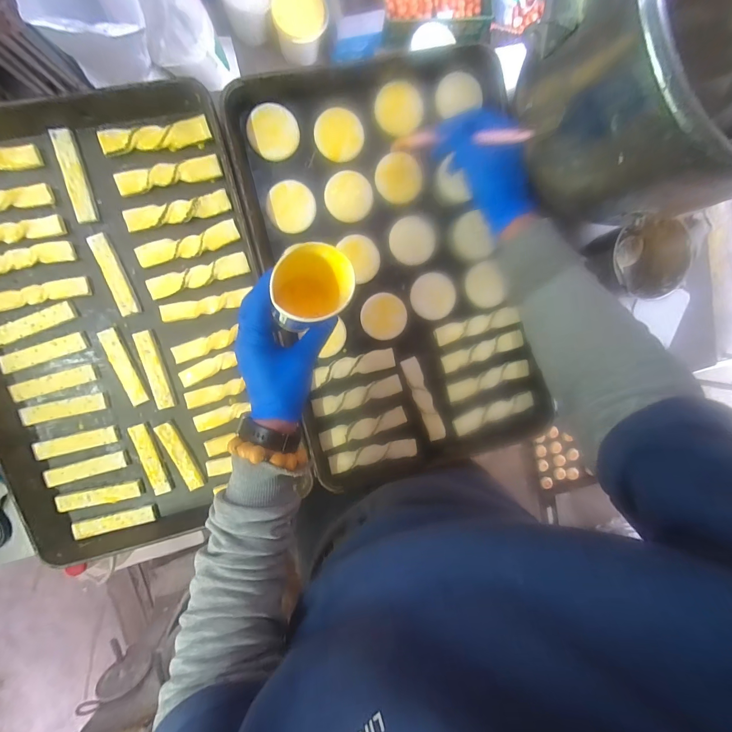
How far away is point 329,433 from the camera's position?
558mm

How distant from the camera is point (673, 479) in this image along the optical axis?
25.7 cm

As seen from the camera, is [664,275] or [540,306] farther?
[664,275]

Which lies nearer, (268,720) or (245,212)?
(268,720)

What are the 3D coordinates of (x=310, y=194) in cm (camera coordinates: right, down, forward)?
(-8.1, -25.2, 51.4)

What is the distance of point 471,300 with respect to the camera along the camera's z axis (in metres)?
0.57

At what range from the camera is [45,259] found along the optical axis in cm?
48.0

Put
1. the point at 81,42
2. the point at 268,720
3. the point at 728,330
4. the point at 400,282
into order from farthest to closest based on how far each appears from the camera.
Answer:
the point at 728,330, the point at 81,42, the point at 400,282, the point at 268,720

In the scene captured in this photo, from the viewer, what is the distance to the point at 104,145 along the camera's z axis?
47.1cm

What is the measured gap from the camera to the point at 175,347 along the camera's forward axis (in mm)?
514

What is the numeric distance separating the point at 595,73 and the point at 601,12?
4.3cm

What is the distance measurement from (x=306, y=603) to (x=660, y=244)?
0.71 meters

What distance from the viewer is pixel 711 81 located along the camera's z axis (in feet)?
1.58

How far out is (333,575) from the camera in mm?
323

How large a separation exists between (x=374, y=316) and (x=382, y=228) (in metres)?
0.14

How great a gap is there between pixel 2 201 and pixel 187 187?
0.773 ft

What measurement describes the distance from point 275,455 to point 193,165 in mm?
423

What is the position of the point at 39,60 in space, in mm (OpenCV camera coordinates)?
(-1423, -1332, 1527)

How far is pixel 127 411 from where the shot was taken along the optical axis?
1.679 feet

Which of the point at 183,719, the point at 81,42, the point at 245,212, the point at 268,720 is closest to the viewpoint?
the point at 268,720

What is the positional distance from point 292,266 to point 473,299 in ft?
1.17

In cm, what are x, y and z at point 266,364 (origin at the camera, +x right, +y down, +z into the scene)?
(-9.5, -0.2, 33.7)

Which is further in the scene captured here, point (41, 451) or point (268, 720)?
point (41, 451)
